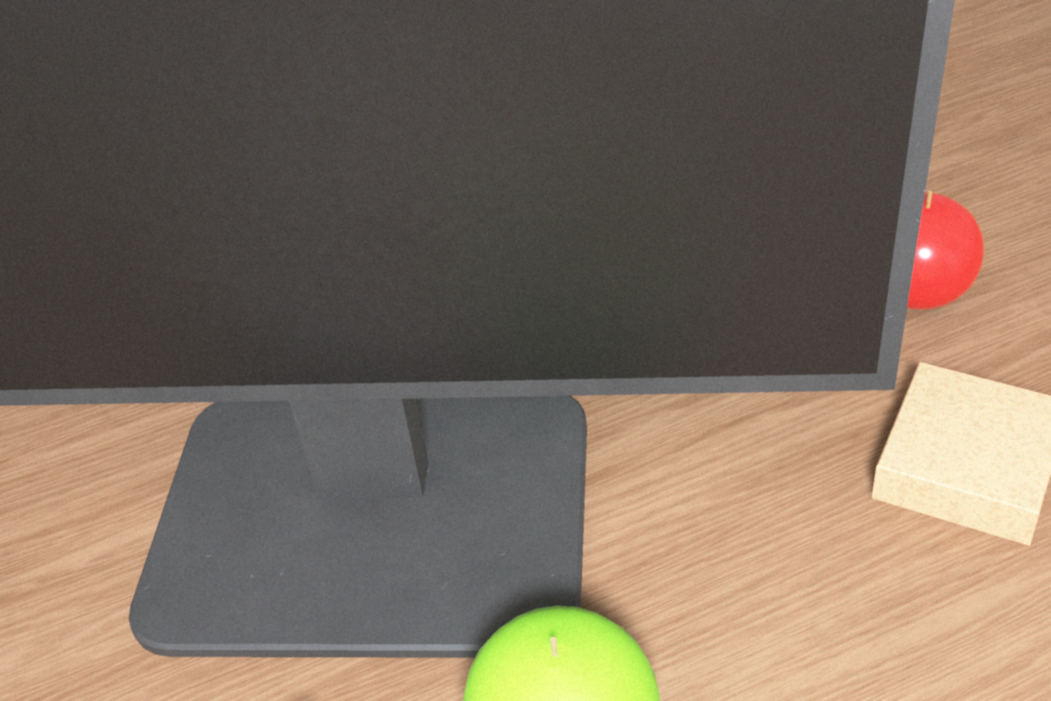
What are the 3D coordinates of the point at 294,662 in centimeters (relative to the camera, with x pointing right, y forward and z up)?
(-10.9, 61.0, -14.7)

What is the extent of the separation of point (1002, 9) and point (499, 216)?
626 mm

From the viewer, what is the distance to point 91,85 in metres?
0.493

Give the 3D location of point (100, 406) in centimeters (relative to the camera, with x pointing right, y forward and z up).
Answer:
(-24.6, 74.9, -3.3)

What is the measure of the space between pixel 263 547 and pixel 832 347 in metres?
0.296

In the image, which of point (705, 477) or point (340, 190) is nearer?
point (340, 190)

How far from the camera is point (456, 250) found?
1.764 ft

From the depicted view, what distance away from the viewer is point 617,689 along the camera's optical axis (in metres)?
0.507

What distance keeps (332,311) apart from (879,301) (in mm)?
234

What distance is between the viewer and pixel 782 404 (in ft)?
2.310

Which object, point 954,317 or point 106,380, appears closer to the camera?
point 106,380

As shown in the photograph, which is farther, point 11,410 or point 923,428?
point 11,410

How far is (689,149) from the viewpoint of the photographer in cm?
49.6

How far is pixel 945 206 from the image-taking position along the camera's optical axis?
28.29 inches

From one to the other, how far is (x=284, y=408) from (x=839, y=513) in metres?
0.304

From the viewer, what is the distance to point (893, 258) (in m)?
0.527

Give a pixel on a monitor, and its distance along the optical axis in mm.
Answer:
[438,269], 545 mm

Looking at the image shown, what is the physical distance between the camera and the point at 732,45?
1.525ft
